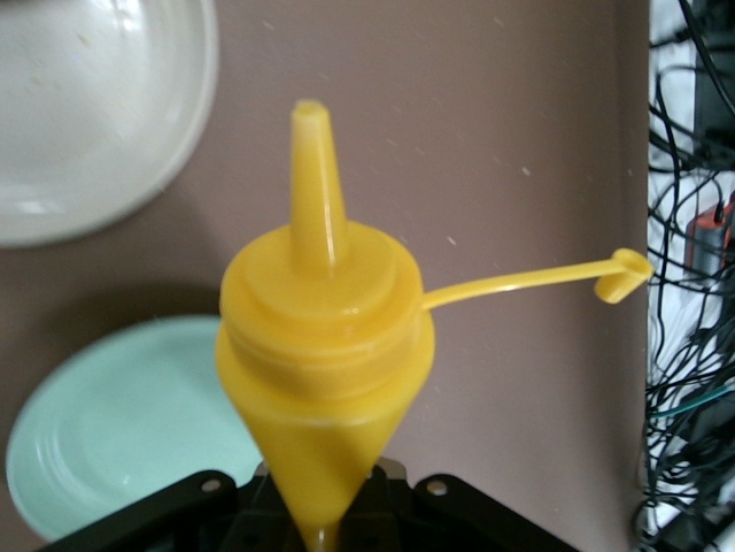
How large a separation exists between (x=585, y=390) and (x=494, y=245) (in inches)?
11.91

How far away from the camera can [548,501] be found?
25.92 inches

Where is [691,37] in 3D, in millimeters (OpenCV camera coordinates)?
(295, -220, 404)

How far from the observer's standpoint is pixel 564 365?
527 mm

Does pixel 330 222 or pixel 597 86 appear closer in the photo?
pixel 330 222

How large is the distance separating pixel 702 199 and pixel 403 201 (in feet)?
1.334

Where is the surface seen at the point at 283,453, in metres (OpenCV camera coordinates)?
(-0.018, 0.037, 0.094)

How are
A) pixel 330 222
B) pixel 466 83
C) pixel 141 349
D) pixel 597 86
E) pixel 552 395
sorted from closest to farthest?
pixel 330 222 → pixel 141 349 → pixel 466 83 → pixel 597 86 → pixel 552 395

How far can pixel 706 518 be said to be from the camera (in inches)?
34.89

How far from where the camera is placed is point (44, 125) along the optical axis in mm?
217

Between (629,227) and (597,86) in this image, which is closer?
(597,86)

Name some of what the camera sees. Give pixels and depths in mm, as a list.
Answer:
- yellow squeeze bottle (325, 345): 85 mm

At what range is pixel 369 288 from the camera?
8.9cm

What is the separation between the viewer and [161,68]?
22.6cm

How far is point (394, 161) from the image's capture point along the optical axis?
0.317 meters

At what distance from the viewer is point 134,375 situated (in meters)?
0.283

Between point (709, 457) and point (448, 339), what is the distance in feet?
2.392

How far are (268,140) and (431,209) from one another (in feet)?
0.452
